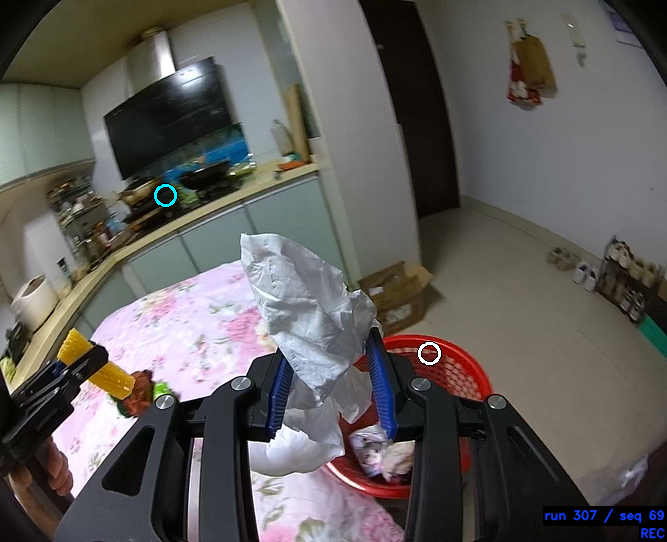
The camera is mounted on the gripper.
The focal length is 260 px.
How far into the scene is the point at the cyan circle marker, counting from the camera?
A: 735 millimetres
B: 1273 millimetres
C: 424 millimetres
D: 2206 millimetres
B
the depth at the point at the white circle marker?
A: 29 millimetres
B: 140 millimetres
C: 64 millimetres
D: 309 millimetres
D
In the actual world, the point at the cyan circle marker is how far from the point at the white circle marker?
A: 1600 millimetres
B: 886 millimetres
A
